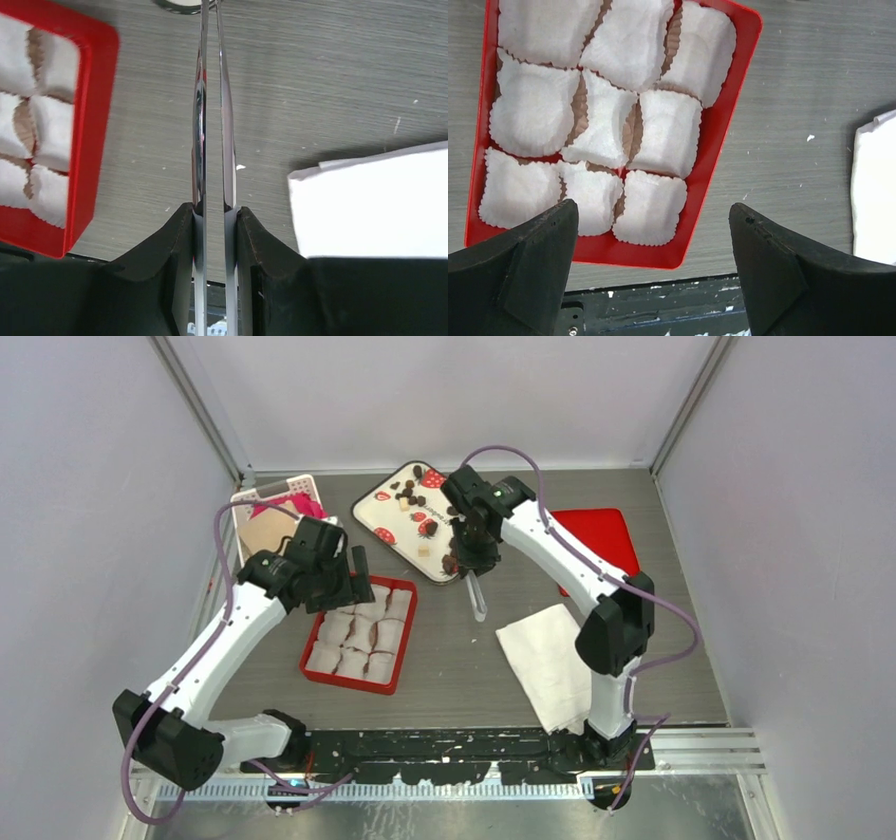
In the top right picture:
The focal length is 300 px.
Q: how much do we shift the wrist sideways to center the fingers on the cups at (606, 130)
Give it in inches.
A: left 1.8 inches
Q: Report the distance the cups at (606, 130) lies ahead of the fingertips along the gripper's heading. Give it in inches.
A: 5.2 inches
